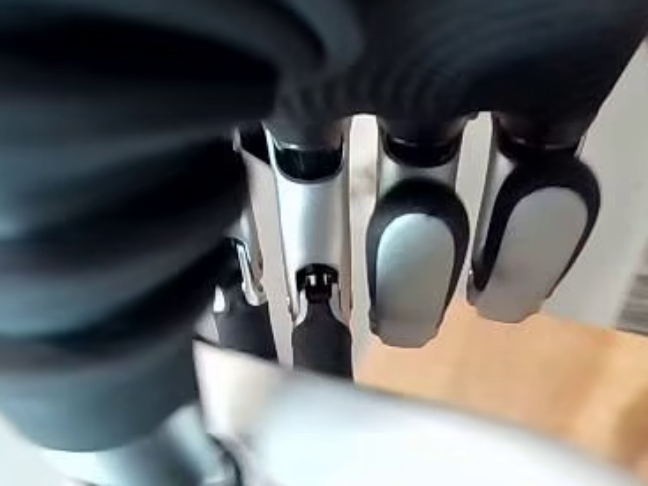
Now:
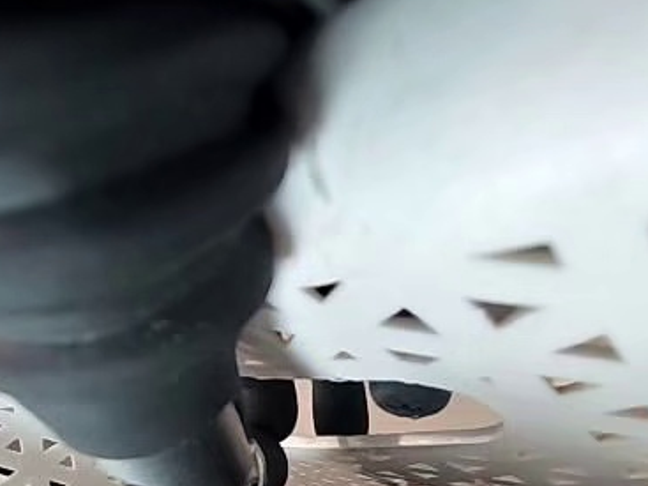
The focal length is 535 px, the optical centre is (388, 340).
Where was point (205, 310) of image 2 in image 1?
on the gripper
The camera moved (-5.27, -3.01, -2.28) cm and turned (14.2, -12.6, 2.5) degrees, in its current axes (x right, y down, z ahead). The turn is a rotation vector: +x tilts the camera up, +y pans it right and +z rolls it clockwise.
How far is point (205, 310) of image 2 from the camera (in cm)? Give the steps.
Match in image 1: it moves with the camera, so can't triangulate
Depth: about 6.0 cm
